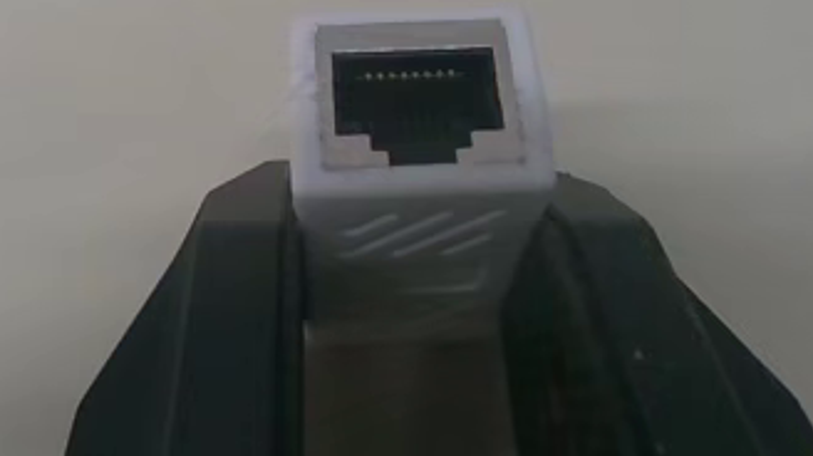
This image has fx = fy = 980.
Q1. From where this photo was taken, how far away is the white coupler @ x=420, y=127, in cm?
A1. 7.9 cm

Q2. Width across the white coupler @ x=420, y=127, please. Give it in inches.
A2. 0.8 in

